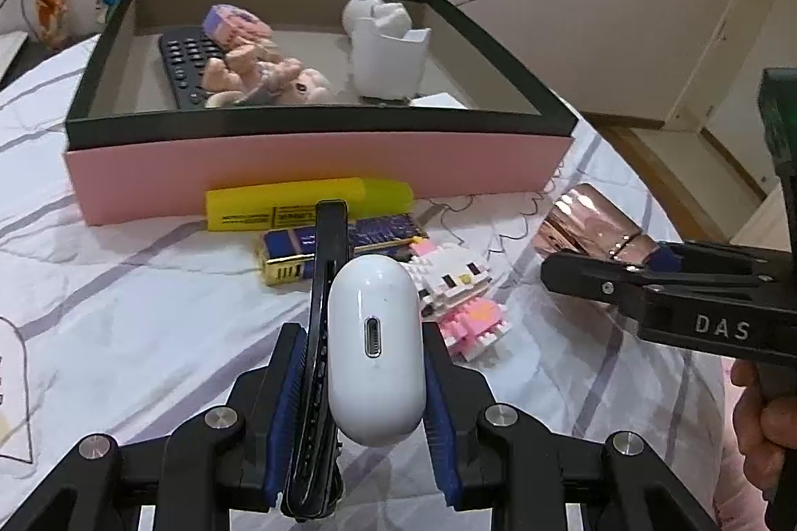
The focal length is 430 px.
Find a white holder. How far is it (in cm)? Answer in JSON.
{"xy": [387, 53], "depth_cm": 26.9}
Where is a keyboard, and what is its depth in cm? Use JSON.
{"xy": [189, 64], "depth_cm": 25.6}
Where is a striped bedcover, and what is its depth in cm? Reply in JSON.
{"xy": [88, 297], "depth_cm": 15.4}
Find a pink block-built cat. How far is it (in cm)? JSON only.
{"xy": [457, 290], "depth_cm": 17.3}
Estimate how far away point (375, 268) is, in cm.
10.2
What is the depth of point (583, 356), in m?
0.186
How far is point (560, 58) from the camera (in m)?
1.679
